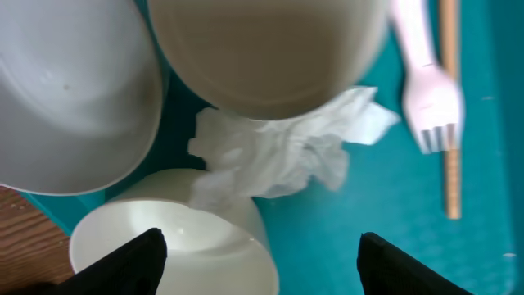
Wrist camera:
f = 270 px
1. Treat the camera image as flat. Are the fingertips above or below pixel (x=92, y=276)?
above
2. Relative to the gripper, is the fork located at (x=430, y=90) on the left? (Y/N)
N
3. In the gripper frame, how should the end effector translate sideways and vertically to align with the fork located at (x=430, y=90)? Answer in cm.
right: 8.7 cm / up: 3.9 cm
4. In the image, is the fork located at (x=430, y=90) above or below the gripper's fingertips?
above
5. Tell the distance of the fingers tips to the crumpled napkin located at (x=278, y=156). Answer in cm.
5.0 cm
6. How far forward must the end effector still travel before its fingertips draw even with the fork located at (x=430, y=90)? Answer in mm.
65 mm
